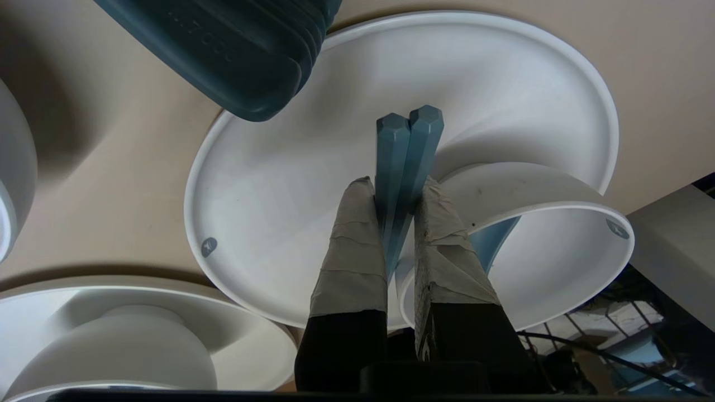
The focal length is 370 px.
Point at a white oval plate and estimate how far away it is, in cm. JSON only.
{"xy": [475, 63], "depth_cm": 15.1}
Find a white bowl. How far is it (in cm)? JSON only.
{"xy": [567, 247], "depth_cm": 20.5}
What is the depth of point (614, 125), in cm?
18.4
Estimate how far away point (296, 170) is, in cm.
17.8
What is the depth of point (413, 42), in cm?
13.7
